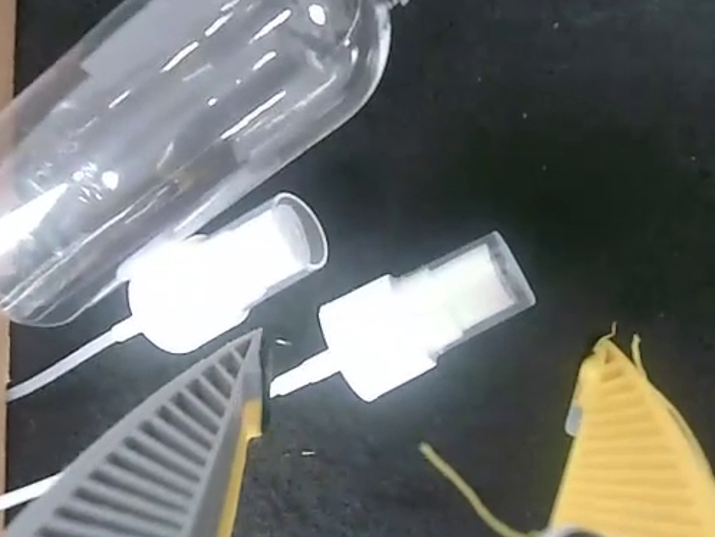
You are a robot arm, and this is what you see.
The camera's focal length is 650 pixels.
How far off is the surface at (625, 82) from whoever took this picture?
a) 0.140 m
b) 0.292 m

a

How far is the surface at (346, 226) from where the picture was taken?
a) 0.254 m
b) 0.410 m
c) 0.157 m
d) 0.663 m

c

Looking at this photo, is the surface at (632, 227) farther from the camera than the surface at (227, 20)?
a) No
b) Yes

b

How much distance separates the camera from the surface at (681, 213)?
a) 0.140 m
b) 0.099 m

a

